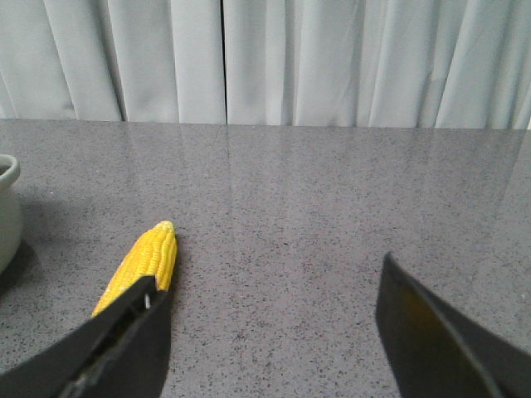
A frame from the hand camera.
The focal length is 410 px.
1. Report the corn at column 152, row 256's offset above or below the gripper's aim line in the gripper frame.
Move the gripper 11.9 cm down.
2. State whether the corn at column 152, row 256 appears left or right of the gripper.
Left, that's it.
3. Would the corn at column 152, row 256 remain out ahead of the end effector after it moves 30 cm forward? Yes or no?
no
